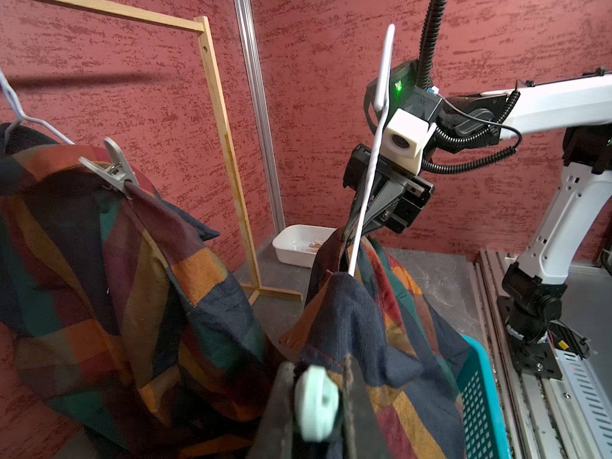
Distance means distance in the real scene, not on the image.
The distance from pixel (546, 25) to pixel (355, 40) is 0.433 meters.
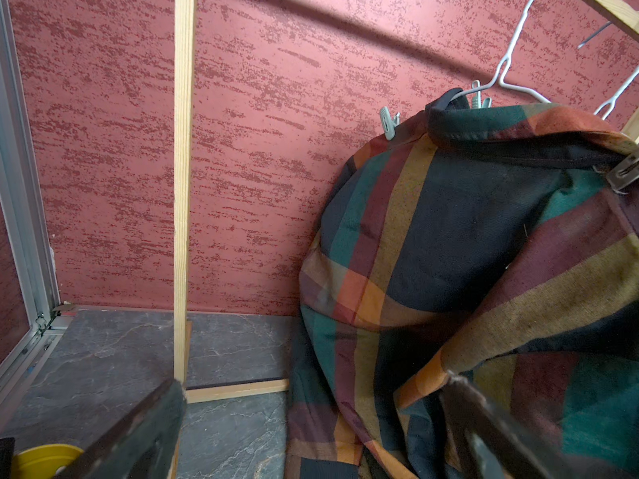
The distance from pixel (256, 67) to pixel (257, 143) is 0.102 meters.
